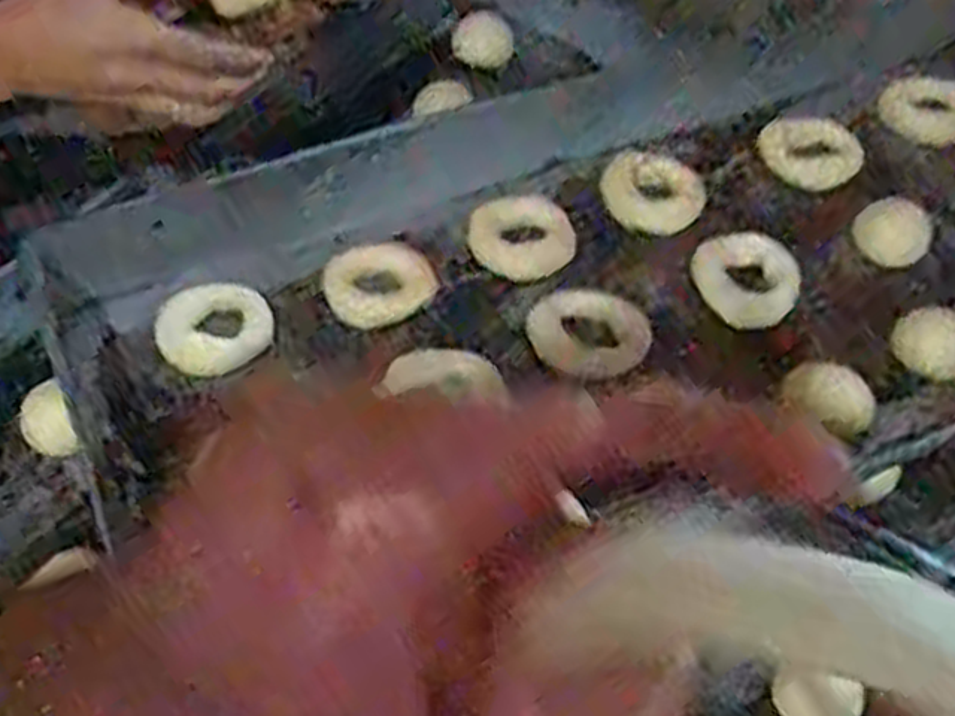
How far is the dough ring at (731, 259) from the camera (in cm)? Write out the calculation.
Edge pixels: (691, 279), (801, 279)
True span ≈ 8.2 cm
Span in pixels = 801 − 691 = 110 px
Focal length ≈ 1160 px
Depth = focal length × true span ÷ span in pixels = 1160 × 8.2 ÷ 110 = 86.5 cm
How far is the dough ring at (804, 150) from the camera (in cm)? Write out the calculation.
Edge pixels: (759, 154), (864, 154)
True span ≈ 8.4 cm
Span in pixels = 864 − 759 = 105 px
Depth = focal length × true span ÷ span in pixels = 1160 × 8.4 ÷ 105 = 92.8 cm
